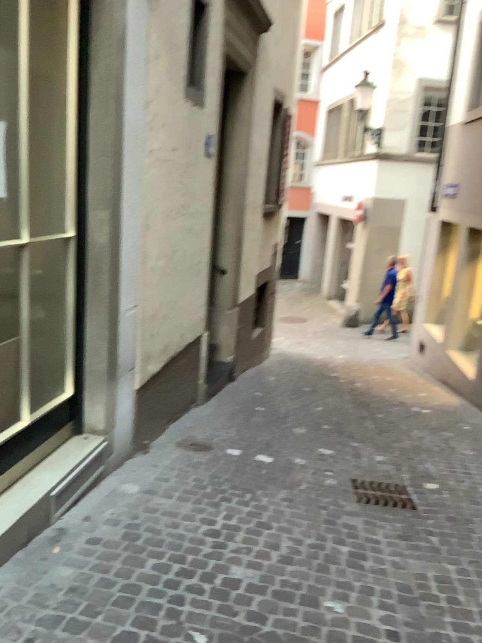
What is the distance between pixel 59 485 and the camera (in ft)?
9.30

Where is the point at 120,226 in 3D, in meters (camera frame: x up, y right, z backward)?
(0.49, -0.62, -3.20)

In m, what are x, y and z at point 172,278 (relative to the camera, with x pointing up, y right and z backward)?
(0.28, -0.44, -4.02)

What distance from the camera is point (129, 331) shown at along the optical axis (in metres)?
3.38

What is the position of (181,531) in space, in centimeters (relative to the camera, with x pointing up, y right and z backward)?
(-99, -28, -292)

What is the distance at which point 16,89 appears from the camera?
2381 millimetres

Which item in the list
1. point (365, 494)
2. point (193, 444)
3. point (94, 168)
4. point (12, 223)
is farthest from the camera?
point (193, 444)

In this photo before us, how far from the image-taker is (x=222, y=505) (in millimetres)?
3298

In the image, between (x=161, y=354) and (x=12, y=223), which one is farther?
(x=161, y=354)

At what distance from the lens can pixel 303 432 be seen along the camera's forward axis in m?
4.91

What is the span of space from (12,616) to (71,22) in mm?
2368

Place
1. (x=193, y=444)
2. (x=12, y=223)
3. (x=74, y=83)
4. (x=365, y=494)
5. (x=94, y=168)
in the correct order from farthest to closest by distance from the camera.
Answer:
(x=193, y=444) > (x=365, y=494) > (x=94, y=168) > (x=74, y=83) > (x=12, y=223)

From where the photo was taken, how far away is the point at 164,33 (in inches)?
133

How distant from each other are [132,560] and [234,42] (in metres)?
3.98

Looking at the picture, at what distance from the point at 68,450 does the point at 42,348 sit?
0.55 m

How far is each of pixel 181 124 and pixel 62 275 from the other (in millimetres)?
1299

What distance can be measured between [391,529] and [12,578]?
1.96 metres

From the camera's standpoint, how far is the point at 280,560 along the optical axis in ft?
9.18

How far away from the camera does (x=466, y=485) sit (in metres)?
4.15

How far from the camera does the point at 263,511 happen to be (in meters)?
3.32

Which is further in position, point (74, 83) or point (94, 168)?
point (94, 168)

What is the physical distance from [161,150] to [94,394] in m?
1.42
